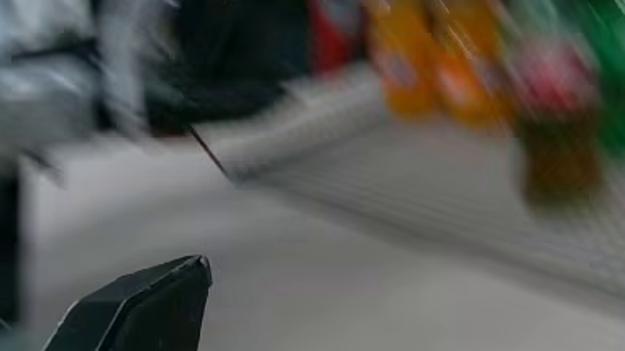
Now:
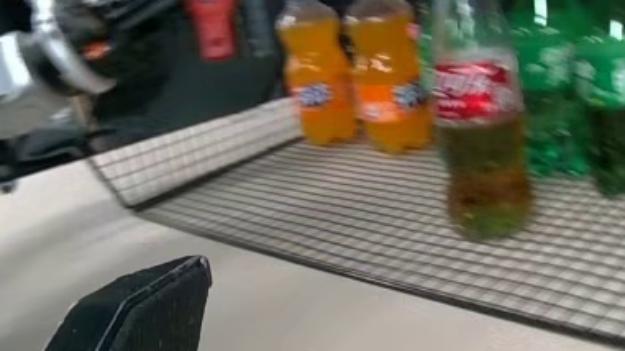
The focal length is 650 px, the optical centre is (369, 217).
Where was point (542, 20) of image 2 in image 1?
[620, 5]
